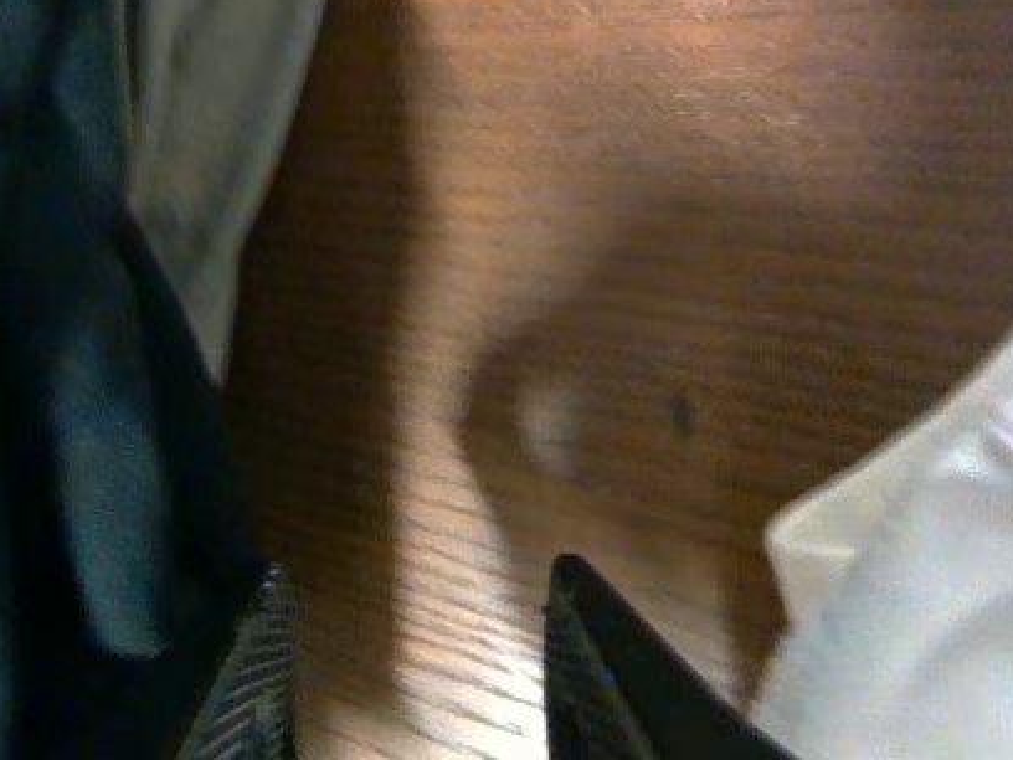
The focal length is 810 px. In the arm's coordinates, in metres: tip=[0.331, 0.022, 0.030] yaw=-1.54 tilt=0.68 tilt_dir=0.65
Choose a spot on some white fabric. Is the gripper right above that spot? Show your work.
White fabric: at (979, 562)
Spot straight below the gripper: (497, 540)
Error right in the picture: about 0.066 m
Error up in the picture: about 0.003 m
Picture right, in the arm's axes = (cos(yaw), sin(yaw)) = (cos(-1.54), sin(-1.54)) = (0.031, -1.000)
Picture up, in the arm's axes = (-sin(yaw), cos(yaw)) = (1.000, 0.031)
Move = error right * picture right + error up * picture up = 0.066 * (0.031, -1.000) + 0.003 * (1.000, 0.031) = (0.005, -0.066) m
New position = tip + move = (0.331, 0.022) + (0.005, -0.066) = (0.336, -0.044) m
Length of the move = sqrt(0.005^2 + (-0.066)^2) = 0.066 m
Lined up (within 0.02 m)? 0.066 >= 0.02, so no
